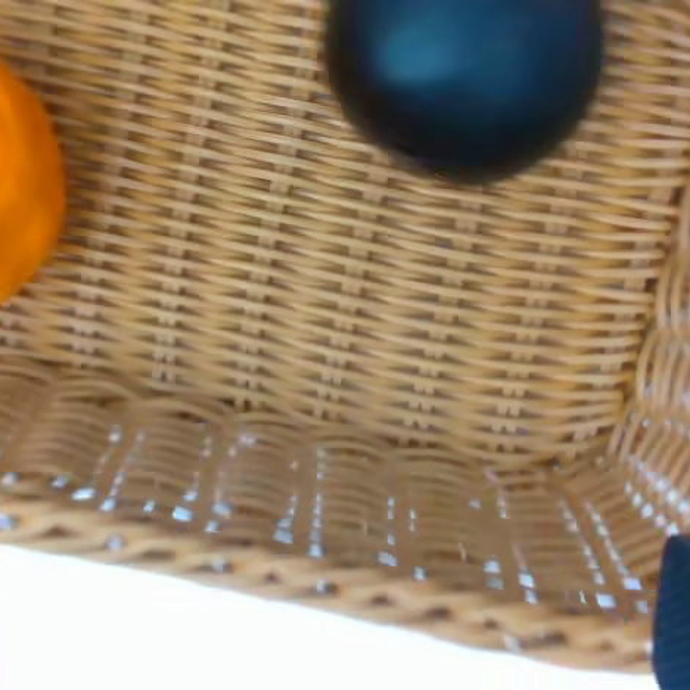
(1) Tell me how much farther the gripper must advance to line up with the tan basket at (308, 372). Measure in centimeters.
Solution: 14.3 cm.
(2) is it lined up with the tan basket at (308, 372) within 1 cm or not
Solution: No.
